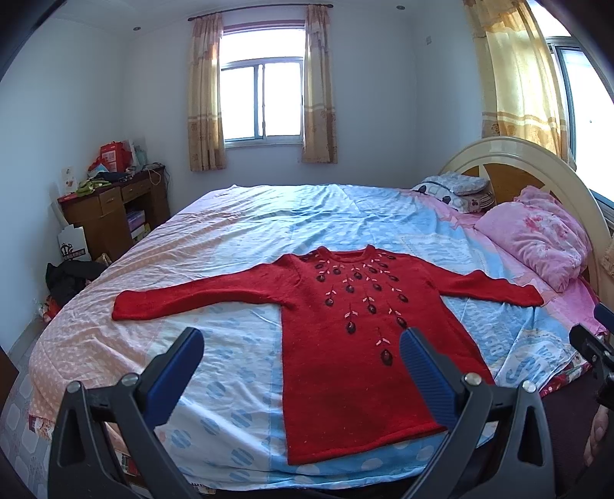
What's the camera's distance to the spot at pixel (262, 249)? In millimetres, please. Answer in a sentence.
The distance from the camera to the spot at pixel (262, 249) is 686 mm.
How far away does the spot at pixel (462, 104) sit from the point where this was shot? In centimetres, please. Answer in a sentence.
In this image, the depth of the spot at pixel (462, 104) is roughly 120.1 cm.
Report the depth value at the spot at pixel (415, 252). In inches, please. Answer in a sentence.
The spot at pixel (415, 252) lies at roughly 26.0 in from the camera.
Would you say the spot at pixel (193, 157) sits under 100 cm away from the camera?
Nope.
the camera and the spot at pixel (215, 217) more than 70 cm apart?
Yep.
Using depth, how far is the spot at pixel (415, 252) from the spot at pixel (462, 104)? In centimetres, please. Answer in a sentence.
The vector from the spot at pixel (415, 252) to the spot at pixel (462, 104) has a length of 163.6 cm.
